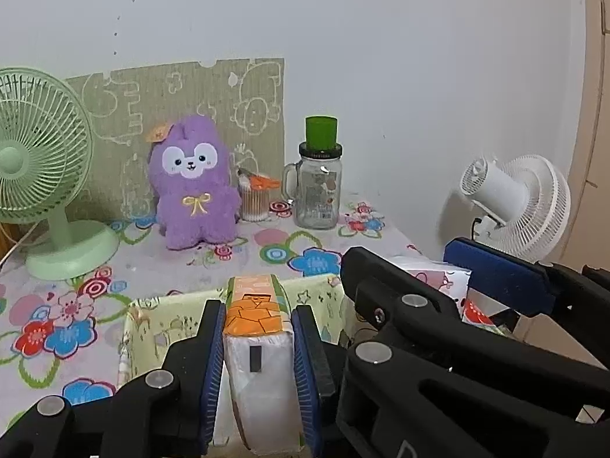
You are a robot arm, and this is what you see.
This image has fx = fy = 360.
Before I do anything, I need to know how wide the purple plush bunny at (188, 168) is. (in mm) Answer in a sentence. For the purple plush bunny at (188, 168), the width is 123 mm.
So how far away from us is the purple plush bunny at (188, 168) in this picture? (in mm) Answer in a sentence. In camera coordinates, the purple plush bunny at (188, 168) has a depth of 561 mm.
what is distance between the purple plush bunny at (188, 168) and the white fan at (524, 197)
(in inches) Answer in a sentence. The direct distance between the purple plush bunny at (188, 168) and the white fan at (524, 197) works out to 28.4 in.
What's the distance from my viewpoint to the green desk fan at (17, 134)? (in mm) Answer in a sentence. From the lens, the green desk fan at (17, 134) is about 356 mm away.
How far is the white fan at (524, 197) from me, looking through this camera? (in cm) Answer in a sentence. Looking through the camera, the white fan at (524, 197) is about 64.3 cm away.
